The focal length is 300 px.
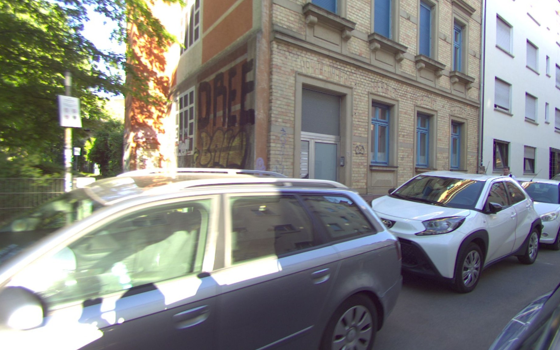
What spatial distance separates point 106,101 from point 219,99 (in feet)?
8.93

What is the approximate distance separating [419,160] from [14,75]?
10.8m

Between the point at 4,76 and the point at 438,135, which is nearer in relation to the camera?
the point at 4,76

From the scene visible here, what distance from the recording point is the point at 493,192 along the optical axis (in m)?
4.61

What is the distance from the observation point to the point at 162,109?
12005mm

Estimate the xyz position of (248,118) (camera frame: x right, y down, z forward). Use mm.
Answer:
(-690, -1197, 6649)

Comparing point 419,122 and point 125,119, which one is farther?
point 125,119

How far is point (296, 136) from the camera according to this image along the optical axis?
6837 millimetres

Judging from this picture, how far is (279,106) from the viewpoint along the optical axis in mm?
6548

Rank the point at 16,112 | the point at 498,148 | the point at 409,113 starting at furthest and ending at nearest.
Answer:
the point at 498,148, the point at 409,113, the point at 16,112

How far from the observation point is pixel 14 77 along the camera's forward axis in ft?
17.3

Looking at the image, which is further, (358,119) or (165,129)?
(165,129)

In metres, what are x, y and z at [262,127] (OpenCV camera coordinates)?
(-0.37, -0.97, 6.44)

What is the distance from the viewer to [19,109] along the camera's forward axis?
6.63 meters

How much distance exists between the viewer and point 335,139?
7952mm

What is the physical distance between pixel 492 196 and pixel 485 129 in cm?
983

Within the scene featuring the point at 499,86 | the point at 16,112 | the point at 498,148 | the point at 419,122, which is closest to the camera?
the point at 16,112

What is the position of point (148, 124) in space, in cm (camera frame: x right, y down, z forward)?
(-511, -187, 1168)

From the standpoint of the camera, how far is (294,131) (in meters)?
6.82

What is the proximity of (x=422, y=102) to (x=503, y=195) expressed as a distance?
5800 mm

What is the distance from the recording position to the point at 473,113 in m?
12.1

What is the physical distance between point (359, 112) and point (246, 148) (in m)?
3.30

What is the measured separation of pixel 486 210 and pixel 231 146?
5237mm
